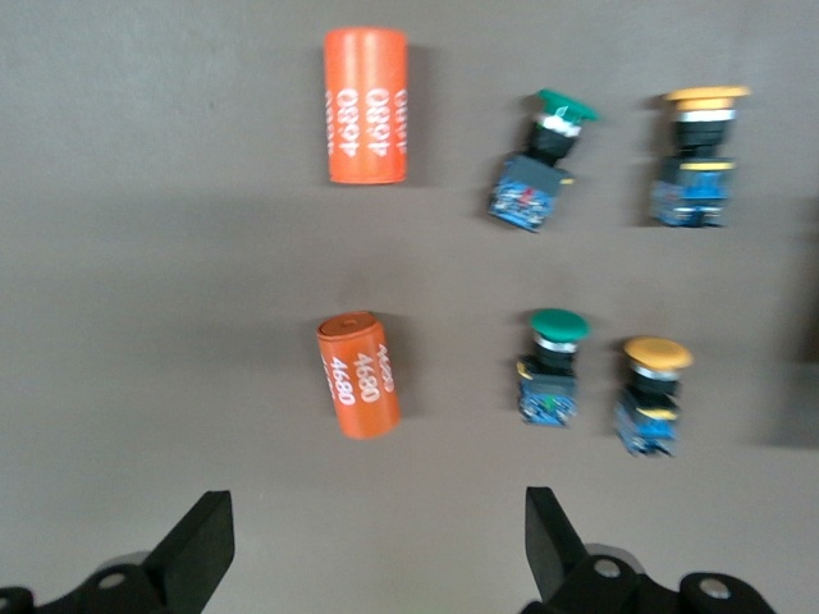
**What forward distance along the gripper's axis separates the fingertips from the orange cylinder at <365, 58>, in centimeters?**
11.9 cm

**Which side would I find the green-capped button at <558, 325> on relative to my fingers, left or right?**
Right

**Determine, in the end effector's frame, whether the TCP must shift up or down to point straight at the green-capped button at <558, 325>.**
Up

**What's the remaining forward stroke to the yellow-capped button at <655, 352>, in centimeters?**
17.3 cm

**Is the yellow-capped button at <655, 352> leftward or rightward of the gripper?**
Right

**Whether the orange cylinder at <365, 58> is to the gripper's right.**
No

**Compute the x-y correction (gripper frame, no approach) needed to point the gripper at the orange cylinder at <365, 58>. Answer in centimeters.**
Left 1.6 cm, then up 19.0 cm

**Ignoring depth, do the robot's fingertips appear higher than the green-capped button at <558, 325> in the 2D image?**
No

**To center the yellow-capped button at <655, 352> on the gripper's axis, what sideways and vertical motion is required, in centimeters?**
Right 17.4 cm, then up 2.0 cm

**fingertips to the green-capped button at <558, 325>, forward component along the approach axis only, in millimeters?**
170 mm

